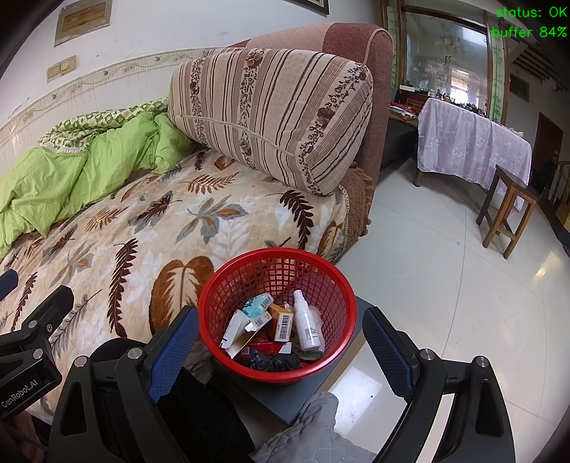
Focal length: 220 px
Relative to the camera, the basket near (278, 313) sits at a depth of 0.316 metres.
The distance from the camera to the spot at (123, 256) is 0.357 metres.
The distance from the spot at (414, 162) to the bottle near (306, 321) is 2.399 metres.
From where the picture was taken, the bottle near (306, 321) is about 0.314 metres away.
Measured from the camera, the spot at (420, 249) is 0.957 metres away.
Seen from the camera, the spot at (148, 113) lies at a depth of 0.684 metres.
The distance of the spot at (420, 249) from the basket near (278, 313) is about 0.965 metres.
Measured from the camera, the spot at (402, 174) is 1.677 metres away.
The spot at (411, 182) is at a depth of 1.551 metres.
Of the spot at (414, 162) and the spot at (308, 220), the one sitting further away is the spot at (414, 162).
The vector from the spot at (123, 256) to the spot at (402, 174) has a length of 2.044 metres.
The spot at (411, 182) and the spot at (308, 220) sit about 1.582 metres from each other.
